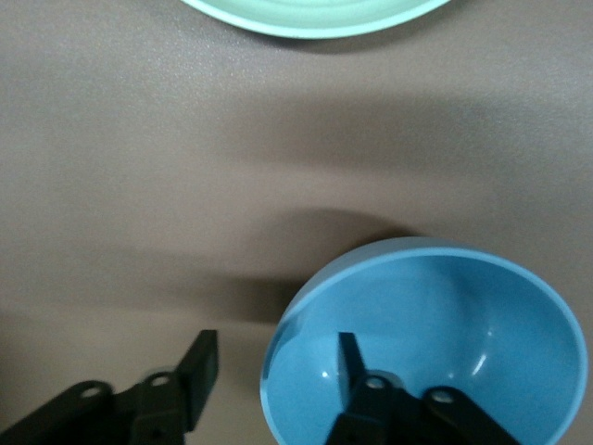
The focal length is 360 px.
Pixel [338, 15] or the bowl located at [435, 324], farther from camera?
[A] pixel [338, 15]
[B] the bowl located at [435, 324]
[B] the bowl located at [435, 324]
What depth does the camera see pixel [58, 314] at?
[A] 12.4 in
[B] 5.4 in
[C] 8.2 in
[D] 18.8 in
[C] 8.2 in
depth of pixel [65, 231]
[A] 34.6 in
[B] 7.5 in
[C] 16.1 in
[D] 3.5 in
[B] 7.5 in
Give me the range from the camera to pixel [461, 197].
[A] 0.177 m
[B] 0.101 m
[A] 0.177 m
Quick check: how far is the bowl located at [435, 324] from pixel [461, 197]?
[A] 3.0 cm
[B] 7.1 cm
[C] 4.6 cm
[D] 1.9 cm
[B] 7.1 cm
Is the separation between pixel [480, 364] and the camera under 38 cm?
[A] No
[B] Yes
[B] Yes
